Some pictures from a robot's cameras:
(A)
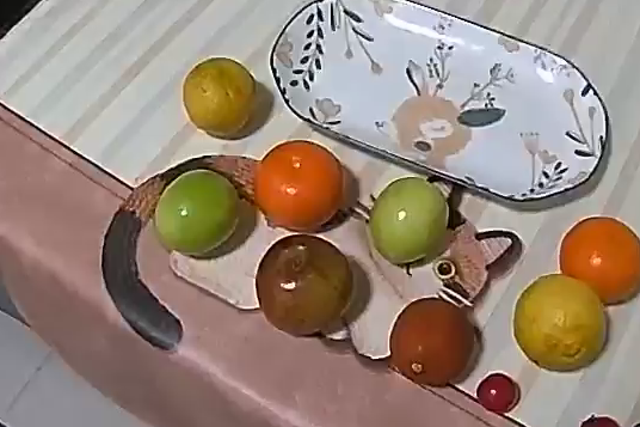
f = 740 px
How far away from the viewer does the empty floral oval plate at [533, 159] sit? 56.3 cm
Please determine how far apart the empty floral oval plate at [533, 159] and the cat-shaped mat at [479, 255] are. 9.5 cm
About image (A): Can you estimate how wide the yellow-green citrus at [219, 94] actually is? 5.8 cm
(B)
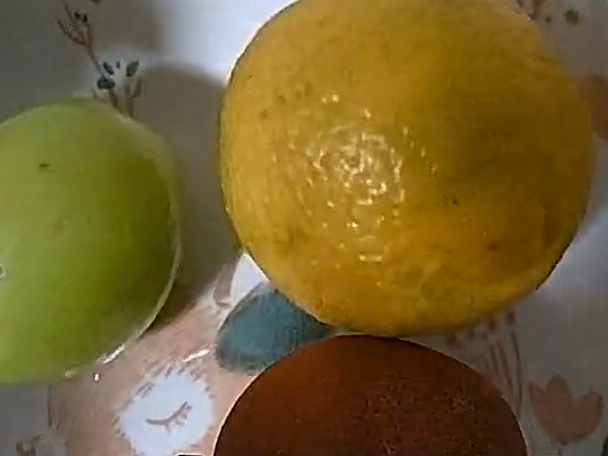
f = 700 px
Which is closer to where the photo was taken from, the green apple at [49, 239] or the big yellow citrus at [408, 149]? The big yellow citrus
